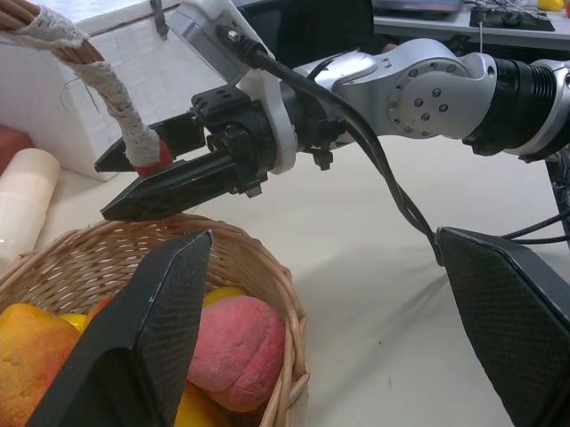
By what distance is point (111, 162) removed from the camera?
0.244 metres

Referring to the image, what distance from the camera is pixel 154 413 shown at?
63 mm

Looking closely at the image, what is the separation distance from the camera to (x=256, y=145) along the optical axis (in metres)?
0.202

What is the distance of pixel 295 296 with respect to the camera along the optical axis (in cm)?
21.4

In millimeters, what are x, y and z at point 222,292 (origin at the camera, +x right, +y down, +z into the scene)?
(-47, 59, 267)

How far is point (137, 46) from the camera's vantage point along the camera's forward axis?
429mm

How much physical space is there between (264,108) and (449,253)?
0.456 feet

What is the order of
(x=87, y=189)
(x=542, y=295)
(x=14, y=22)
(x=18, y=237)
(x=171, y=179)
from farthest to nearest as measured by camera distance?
(x=87, y=189) > (x=18, y=237) > (x=171, y=179) > (x=14, y=22) > (x=542, y=295)

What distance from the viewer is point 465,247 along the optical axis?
8.8 centimetres

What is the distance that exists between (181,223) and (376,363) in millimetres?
180

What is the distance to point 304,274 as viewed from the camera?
328 mm

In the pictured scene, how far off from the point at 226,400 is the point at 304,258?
171mm

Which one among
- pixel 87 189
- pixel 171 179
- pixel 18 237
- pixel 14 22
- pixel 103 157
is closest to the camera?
pixel 14 22

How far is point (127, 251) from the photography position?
0.267 m

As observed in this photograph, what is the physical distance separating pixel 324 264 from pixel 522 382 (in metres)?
0.270

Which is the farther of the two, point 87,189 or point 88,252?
point 87,189

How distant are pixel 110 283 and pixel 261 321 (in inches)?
5.39

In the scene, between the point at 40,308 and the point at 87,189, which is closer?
the point at 40,308

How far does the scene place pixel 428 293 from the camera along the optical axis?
30.9 cm

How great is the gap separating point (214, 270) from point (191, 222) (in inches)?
1.89

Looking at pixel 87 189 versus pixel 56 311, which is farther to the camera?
pixel 87 189

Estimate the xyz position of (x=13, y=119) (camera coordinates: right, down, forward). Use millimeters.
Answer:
(-357, -126, 459)

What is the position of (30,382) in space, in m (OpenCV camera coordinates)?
(-0.123, 0.082, 0.169)
